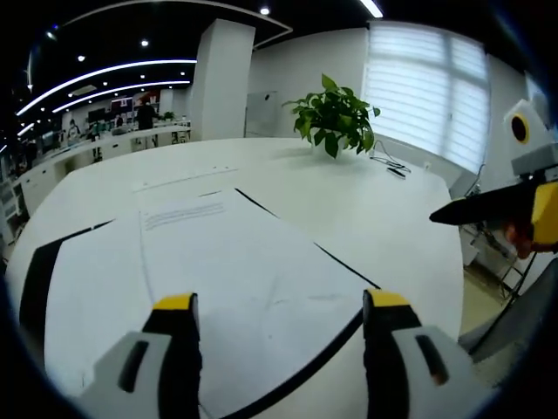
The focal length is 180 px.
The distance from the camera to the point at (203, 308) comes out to 126 millimeters.
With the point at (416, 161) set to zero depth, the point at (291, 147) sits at -777 millimeters.
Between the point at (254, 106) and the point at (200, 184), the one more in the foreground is the point at (200, 184).
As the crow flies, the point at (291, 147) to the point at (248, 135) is 2984 millimeters.
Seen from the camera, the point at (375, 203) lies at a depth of 384 millimeters.
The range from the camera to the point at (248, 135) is 3540 millimeters.
